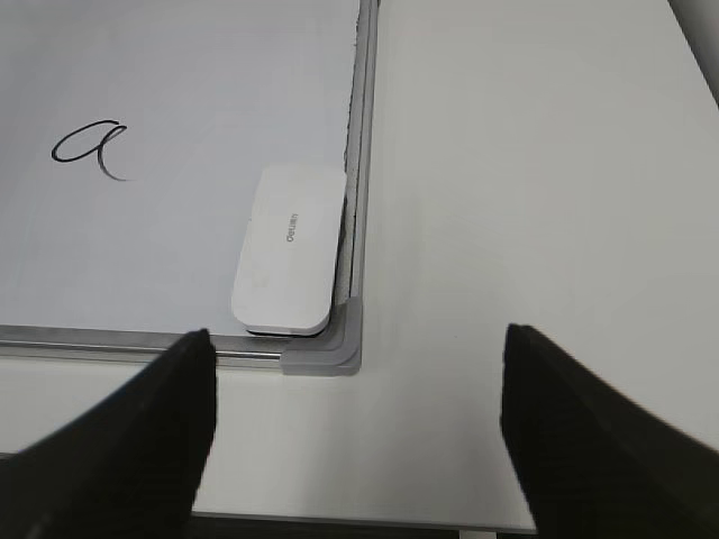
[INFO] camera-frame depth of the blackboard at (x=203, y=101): 19 in
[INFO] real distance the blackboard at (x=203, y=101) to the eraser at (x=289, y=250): 8 in
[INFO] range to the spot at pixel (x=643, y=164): 17 in
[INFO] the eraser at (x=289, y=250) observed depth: 14 in
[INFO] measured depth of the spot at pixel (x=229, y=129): 18 in
